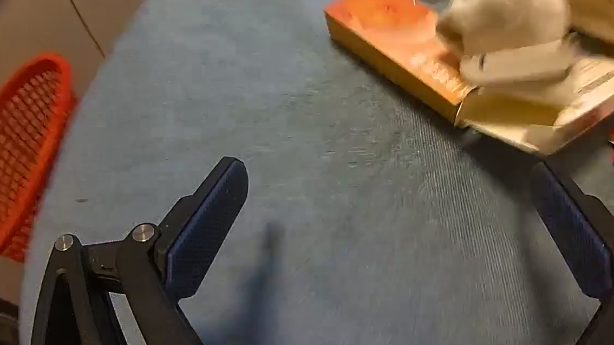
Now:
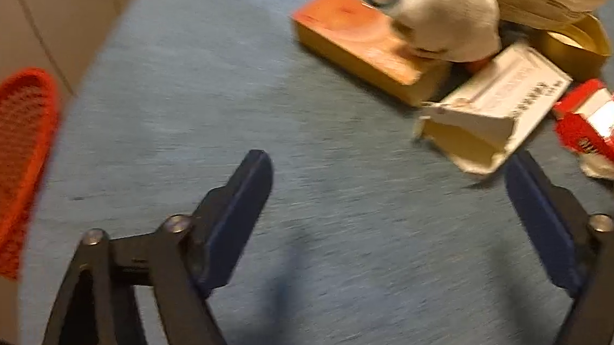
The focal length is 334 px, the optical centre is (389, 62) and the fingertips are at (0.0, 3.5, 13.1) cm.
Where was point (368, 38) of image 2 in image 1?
[413, 40]
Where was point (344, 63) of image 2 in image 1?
[383, 68]
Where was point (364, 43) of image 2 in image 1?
[407, 47]
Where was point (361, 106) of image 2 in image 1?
[399, 123]
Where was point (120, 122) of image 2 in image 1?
[130, 122]
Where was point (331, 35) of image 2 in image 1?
[369, 36]
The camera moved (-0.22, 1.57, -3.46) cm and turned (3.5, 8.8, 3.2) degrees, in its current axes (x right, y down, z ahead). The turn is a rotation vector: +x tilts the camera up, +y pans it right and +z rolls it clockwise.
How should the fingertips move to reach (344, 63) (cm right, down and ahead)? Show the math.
Match in image 1: (383, 68)
Lens distortion: small
Corrected for the turn = (383, 68) rotated by (-3.5, -8.8, -3.2) degrees = (332, 91)
Parallax in y = 91 − 63 = 28 px
Pixels from centre = 91 − 62 = 29 px
Depth = (focal length × move down − pixels from centre × move ahead) / parallax = (334 × 1.57 − 29 × (-3.46)) / 28 = (524.38 − (-100.34)) / 28 = 624.72 / 28 = 22.3 cm
Right of the camera = (x − centre x) × depth / focal length = (344 − 389) × 22.3 / 334 = -3.0 cm
Down from the camera = (y − centre y) × depth / focal length = (63 − 62) × 22.3 / 334 = 0.1 cm
Offset = (right, down, depth) − fingertips = (-3.0, 0.1, 22.3) − (0.0, 3.5, 13.1) = (-3.0, -3.4, 9.2) cm
Is that point where the fingertips would close? no
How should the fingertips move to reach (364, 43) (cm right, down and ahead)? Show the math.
Match in image 1: (407, 47)
Lens distortion: small
Corrected for the turn = (407, 47) rotated by (-3.5, -8.8, -3.2) degrees = (355, 68)
Parallax in y = 68 − 43 = 25 px
Pixels from centre = 68 − 62 = 6 px
Depth = (focal length × move down − pixels from centre × move ahead) / parallax = (334 × 1.57 − 6 × (-3.46)) / 25 = (524.38 − (-20.76)) / 25 = 545.14 / 25 = 21.8 cm
Right of the camera = (x − centre x) × depth / focal length = (364 − 389) × 21.8 / 334 = -1.6 cm
Down from the camera = (y − centre y) × depth / focal length = (43 − 62) × 21.8 / 334 = -1.2 cm
Offset = (right, down, depth) − fingertips = (-1.6, -1.2, 21.8) − (0.0, 3.5, 13.1) = (-1.6, -4.7, 8.7) cm
Is that point where the fingertips would close? no
